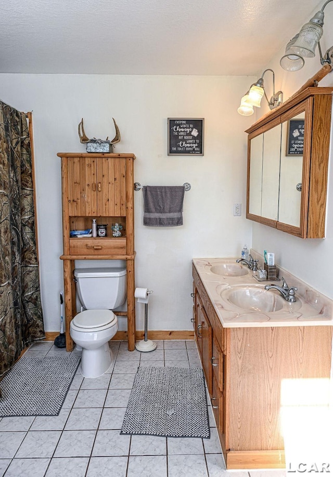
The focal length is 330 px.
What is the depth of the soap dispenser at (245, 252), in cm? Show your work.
Edges: (245, 245), (244, 259)
True size ≈ 13.2 cm
Apparent size = sqrt((245 - 244)^2 + (259 - 245)^2) = 14 px
Distance from the camera = focal length * true size / apparent size = 330 * 13.2 / 14 = 311.1 cm
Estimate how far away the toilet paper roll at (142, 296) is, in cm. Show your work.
Edges: (143, 287), (143, 304)
True size ≈ 14.3 cm
Apparent size = 304 - 287 = 17 px
Distance from the camera = focal length * true size / apparent size = 330 * 14.3 / 17 = 277.6 cm
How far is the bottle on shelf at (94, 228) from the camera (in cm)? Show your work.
Edges: (94, 218), (94, 237)
True size ≈ 16.6 cm
Apparent size = 237 - 218 = 19 px
Distance from the camera = focal length * true size / apparent size = 330 * 16.6 / 19 = 288.3 cm
